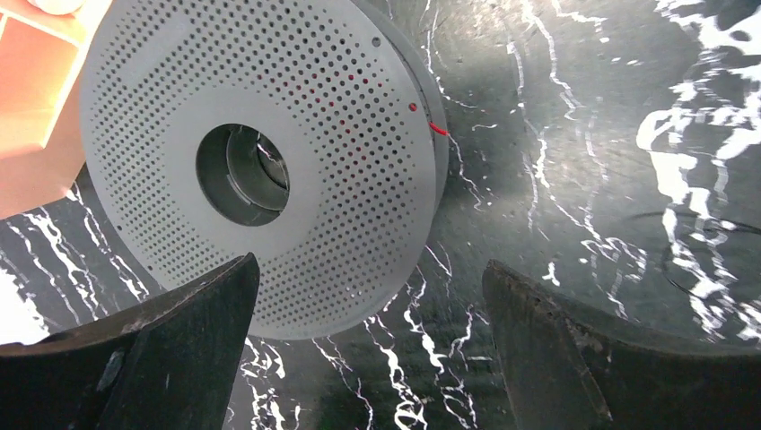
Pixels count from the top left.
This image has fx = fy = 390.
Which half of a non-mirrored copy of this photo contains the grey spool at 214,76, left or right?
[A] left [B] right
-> [A] left
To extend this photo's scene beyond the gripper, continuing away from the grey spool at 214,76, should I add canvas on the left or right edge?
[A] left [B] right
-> [B] right
